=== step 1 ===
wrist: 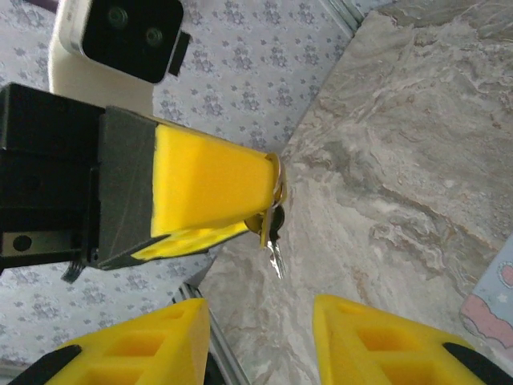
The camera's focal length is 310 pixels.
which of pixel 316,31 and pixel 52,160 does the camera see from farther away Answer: pixel 316,31
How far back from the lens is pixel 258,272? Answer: 54.3 cm
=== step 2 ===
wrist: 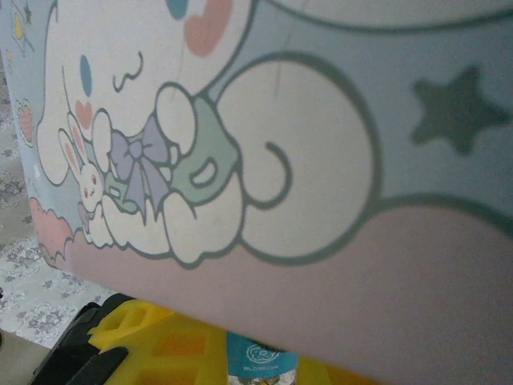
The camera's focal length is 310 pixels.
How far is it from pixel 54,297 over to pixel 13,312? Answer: 5.4 cm
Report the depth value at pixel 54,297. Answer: 51.8 cm
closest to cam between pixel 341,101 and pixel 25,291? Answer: pixel 341,101
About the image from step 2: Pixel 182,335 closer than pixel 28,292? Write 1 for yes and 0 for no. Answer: 1
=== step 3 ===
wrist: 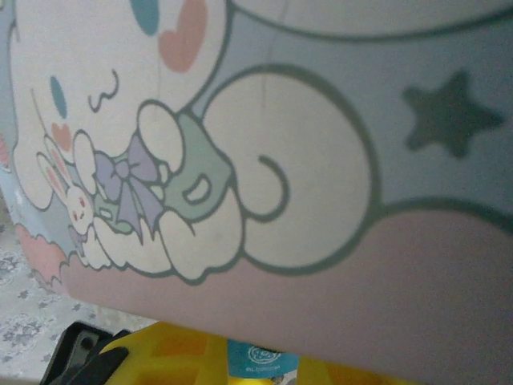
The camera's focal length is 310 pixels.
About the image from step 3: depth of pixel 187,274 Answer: 6.6 cm
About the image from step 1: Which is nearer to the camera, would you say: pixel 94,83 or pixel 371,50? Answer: pixel 94,83
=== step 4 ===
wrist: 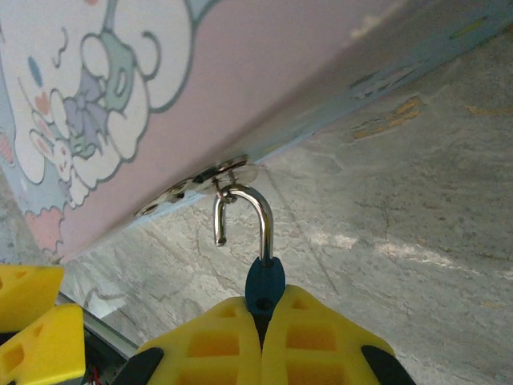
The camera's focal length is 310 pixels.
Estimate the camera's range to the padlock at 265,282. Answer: 9.0 cm
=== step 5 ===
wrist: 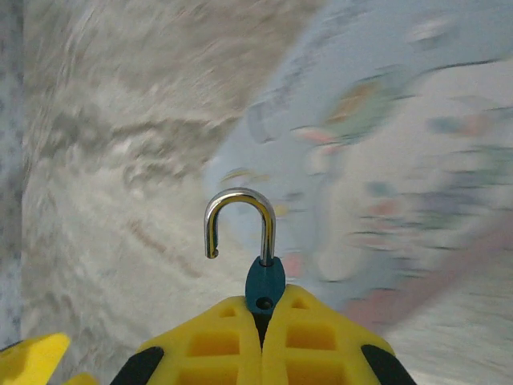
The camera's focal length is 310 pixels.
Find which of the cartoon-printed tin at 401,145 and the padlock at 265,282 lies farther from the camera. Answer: the cartoon-printed tin
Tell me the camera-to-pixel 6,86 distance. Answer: 58.3 cm
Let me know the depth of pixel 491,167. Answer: 11.1 cm
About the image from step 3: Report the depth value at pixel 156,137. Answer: 6.1 cm
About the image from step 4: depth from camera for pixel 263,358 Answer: 6.0 cm
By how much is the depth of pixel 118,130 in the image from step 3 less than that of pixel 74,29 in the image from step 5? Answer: 38.3 cm
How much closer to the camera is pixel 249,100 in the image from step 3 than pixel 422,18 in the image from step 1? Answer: 48.4 cm
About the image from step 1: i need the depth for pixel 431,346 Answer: 6.2 cm
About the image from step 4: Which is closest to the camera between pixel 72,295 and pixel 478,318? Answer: pixel 478,318
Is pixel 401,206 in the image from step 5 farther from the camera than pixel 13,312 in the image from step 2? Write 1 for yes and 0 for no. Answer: 0
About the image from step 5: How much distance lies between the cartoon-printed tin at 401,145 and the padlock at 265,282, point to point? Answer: 8.2 cm
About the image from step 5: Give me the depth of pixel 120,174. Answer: 36.9 cm
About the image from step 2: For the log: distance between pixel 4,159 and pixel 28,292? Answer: 21.9 cm
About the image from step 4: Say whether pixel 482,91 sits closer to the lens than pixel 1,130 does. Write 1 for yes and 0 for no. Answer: 1
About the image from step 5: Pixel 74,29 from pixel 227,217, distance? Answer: 39.3 cm
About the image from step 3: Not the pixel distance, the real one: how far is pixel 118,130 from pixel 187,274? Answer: 3.4 cm
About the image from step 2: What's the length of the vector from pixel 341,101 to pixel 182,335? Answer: 5.8 cm
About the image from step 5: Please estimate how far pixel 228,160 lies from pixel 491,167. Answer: 12.3 cm
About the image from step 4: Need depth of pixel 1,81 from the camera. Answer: 9.7 cm
